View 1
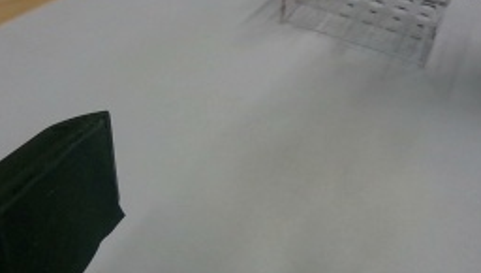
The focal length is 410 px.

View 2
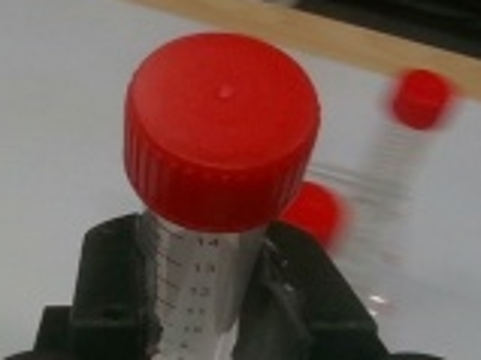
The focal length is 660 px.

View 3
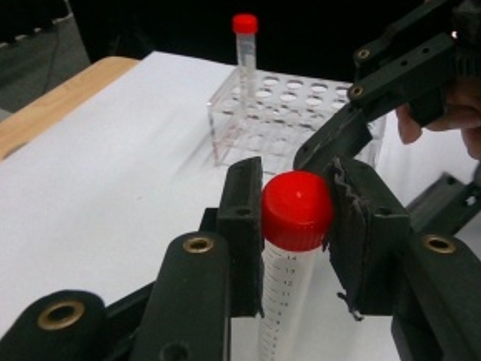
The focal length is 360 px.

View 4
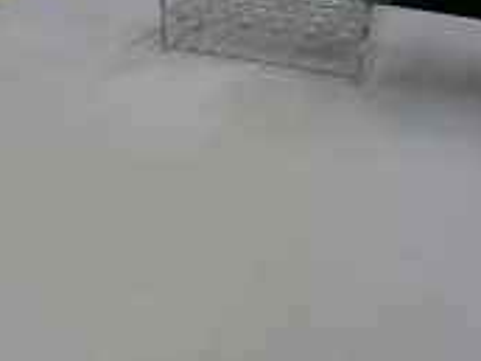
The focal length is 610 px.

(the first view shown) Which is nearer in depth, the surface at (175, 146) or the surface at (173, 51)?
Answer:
surface at (175, 146)
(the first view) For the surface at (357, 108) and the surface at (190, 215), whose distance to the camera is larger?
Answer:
surface at (357, 108)
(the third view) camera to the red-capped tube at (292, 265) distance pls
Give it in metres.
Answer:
0.10
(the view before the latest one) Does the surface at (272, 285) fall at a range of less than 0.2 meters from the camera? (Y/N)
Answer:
Y
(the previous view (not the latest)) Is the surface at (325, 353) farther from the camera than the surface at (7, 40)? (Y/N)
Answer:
N
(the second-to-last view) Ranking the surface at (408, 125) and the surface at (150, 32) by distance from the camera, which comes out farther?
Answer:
surface at (150, 32)
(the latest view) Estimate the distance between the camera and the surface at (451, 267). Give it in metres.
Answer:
0.27
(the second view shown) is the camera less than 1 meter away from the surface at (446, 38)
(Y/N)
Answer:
N
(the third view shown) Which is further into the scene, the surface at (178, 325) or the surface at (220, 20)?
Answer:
surface at (220, 20)
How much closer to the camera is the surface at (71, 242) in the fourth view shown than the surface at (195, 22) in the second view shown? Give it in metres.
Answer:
0.23
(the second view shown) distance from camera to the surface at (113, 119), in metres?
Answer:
0.40
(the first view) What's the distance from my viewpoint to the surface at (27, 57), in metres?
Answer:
0.37
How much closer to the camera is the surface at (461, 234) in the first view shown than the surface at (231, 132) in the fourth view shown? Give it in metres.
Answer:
0.11
